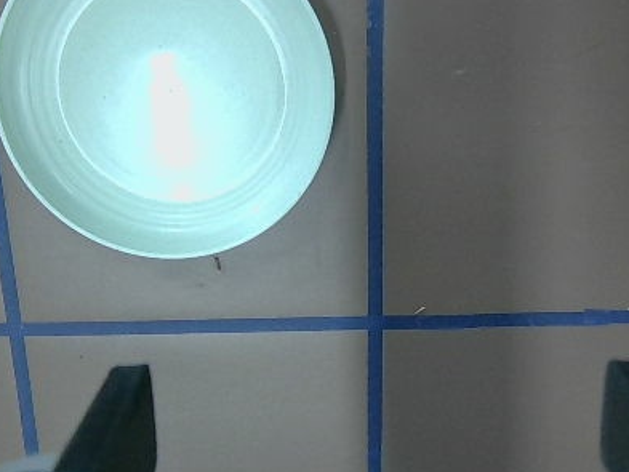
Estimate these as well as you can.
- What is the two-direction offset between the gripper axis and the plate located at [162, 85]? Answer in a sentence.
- The lateral and vertical move bringing the gripper in line with the plate is 11.4 centimetres to the left and 4.4 centimetres up.
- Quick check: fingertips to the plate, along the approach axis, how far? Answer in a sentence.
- The remaining forward travel before the fingers are even with the plate is 29.8 centimetres.
